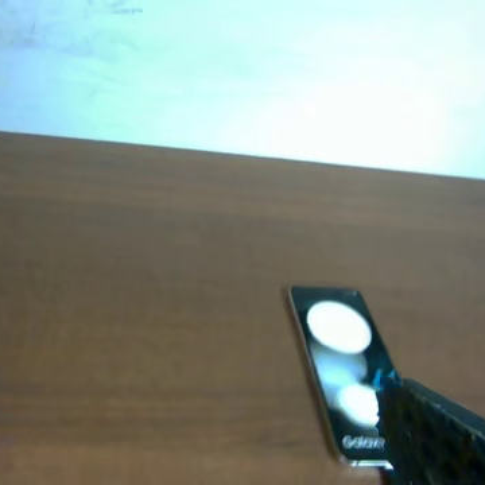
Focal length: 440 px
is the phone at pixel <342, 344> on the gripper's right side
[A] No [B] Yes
B
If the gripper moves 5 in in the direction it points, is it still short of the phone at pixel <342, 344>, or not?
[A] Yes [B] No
A
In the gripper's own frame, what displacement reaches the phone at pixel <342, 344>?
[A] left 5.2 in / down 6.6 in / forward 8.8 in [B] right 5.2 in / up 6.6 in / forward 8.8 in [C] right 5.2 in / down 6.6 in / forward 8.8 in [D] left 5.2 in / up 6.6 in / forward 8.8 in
C
